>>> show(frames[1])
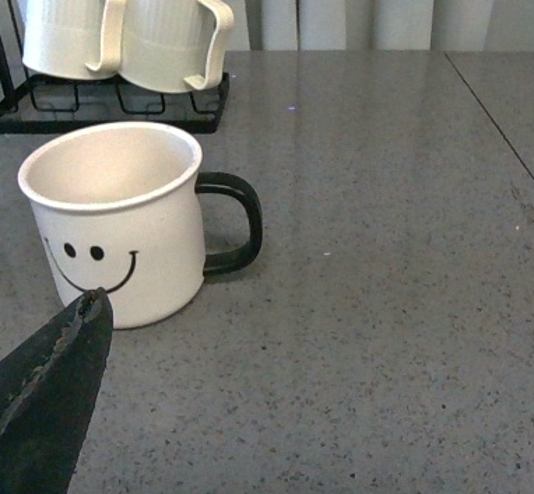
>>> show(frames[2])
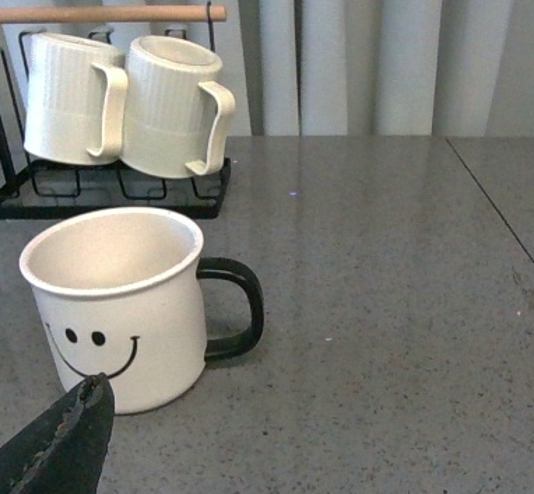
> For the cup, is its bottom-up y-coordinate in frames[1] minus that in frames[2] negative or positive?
Positive.
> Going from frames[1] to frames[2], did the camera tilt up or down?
Up.
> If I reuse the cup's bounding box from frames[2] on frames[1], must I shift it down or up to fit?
Up.
